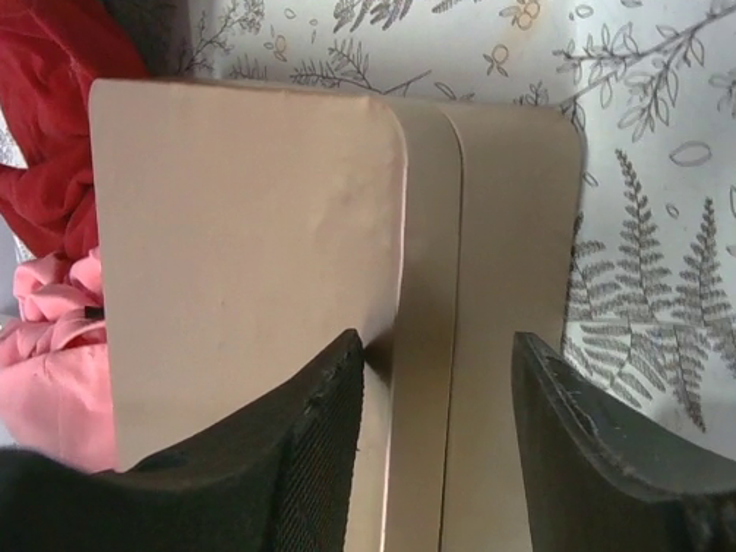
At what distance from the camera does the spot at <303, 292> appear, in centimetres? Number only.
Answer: 17.1
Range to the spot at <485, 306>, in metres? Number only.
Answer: 0.160
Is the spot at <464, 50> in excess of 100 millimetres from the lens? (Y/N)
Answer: Y.
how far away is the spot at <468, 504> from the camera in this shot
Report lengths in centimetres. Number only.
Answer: 17.2
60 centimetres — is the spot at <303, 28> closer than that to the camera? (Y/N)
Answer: Y.
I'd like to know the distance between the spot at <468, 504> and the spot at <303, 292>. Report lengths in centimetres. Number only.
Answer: 7.3
